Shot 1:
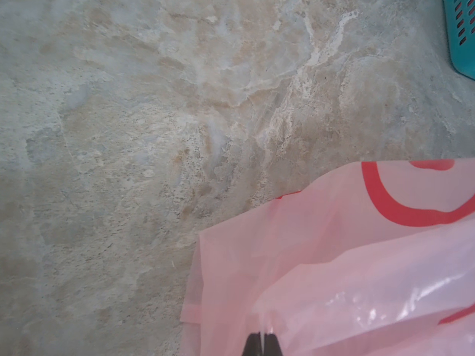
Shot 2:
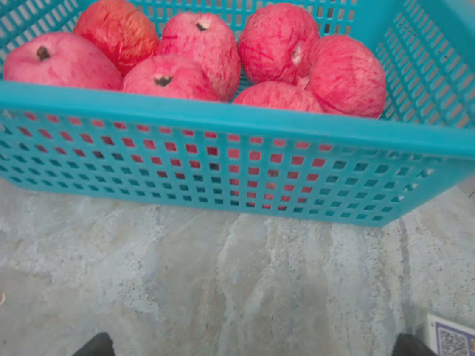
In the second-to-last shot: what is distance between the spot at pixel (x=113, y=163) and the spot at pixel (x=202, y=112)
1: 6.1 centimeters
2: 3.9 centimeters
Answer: 1: 6.1 centimeters
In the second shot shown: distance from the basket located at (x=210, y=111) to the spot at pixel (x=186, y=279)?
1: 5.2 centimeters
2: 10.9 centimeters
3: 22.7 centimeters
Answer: 2: 10.9 centimeters
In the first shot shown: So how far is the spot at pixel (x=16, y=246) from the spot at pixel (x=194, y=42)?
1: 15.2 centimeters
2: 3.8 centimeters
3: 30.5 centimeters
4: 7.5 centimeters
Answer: 1: 15.2 centimeters
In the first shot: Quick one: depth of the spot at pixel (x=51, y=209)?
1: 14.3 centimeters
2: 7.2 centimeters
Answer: 1: 14.3 centimeters
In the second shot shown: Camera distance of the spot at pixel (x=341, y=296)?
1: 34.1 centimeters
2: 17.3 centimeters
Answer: 2: 17.3 centimeters
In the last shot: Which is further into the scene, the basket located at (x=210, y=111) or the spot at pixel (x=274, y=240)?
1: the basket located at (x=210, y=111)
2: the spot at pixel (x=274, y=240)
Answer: 2: the spot at pixel (x=274, y=240)
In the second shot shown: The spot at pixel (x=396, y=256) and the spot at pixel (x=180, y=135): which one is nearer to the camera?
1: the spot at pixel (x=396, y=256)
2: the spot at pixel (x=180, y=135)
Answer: 2: the spot at pixel (x=180, y=135)
